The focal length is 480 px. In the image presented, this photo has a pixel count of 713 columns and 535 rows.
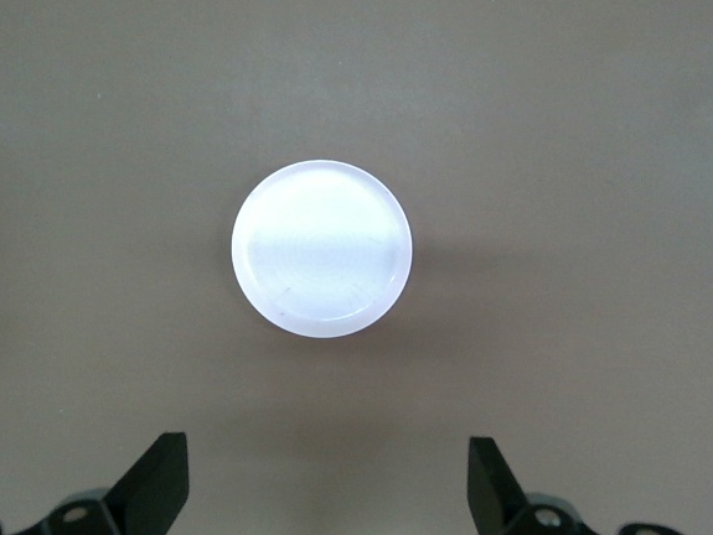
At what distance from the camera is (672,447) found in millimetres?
555

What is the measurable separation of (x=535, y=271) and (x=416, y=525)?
33.7cm

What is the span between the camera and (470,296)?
0.521 metres

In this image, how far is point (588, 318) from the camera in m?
0.526

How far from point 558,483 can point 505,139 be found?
0.407 metres

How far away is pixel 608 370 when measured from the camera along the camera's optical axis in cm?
53.8

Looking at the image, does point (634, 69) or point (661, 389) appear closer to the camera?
point (634, 69)

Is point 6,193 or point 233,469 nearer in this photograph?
point 6,193

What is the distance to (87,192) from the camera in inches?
19.46

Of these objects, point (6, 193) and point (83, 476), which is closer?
point (6, 193)

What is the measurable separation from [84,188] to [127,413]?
25.1 cm

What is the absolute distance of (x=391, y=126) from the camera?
48.5 centimetres

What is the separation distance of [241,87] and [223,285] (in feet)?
0.667

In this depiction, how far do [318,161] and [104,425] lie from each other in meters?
0.384

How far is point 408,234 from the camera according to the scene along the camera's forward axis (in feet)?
1.622

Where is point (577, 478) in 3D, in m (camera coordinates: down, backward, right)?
(0.253, -0.562, 0.264)

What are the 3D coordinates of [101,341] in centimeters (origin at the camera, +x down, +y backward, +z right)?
(8.1, -52.5, -28.0)

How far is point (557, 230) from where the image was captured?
19.98 inches

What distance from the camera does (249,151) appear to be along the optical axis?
489 millimetres

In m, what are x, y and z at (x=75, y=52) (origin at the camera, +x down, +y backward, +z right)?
(-0.209, -0.468, -0.273)

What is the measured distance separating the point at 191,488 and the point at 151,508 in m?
0.499
